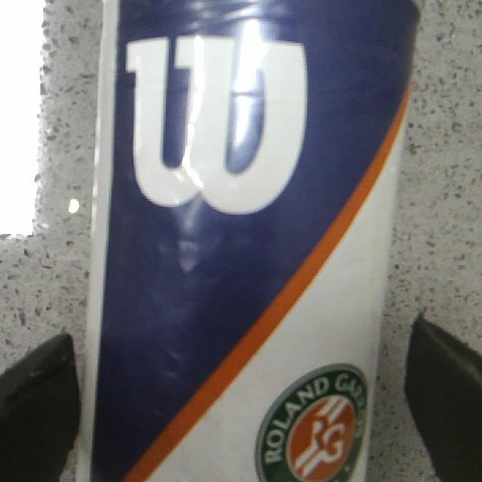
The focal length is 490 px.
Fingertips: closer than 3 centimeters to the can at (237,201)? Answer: no
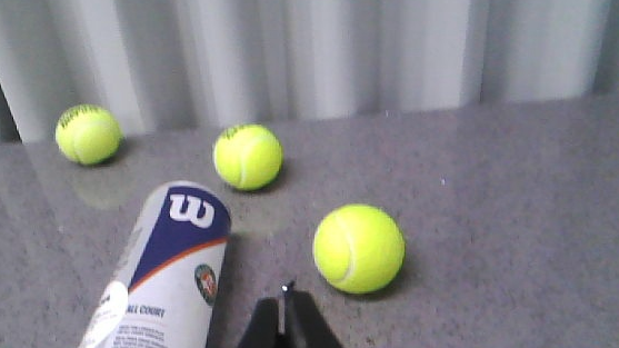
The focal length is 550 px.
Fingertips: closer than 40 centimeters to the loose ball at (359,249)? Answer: yes
